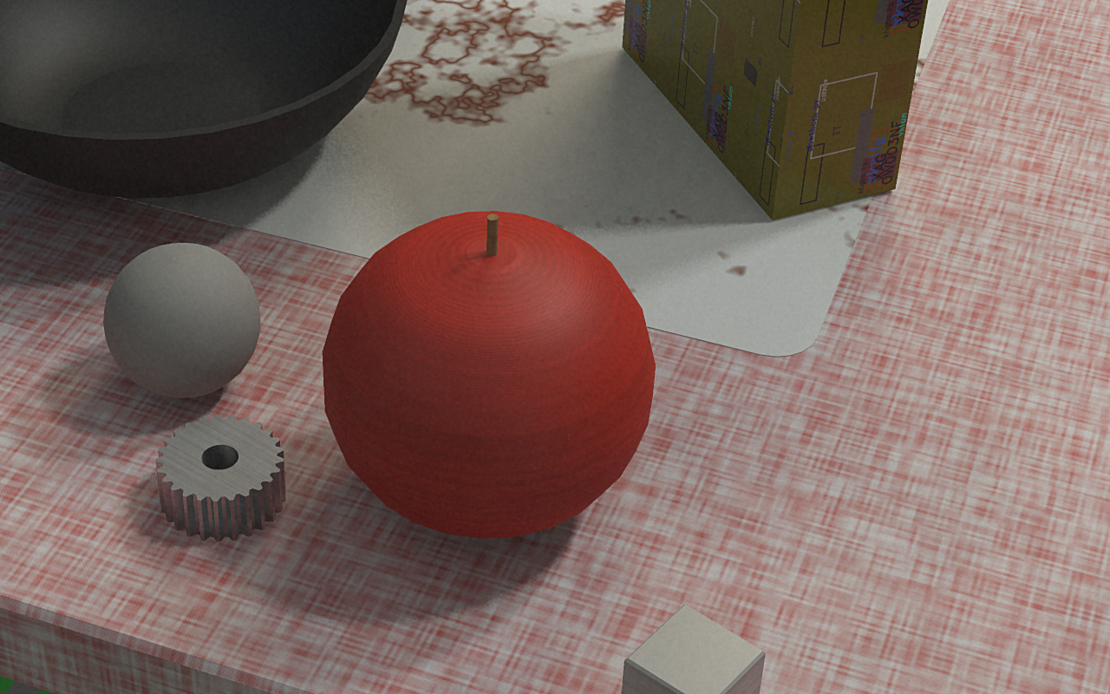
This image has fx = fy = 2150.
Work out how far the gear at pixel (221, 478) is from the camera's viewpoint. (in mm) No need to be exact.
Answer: around 518 millimeters
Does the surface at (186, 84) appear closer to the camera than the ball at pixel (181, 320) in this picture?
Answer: no
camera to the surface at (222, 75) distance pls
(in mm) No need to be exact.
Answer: around 669 millimeters
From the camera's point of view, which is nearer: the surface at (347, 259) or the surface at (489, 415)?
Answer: the surface at (489, 415)
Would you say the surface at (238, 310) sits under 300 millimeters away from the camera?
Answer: no
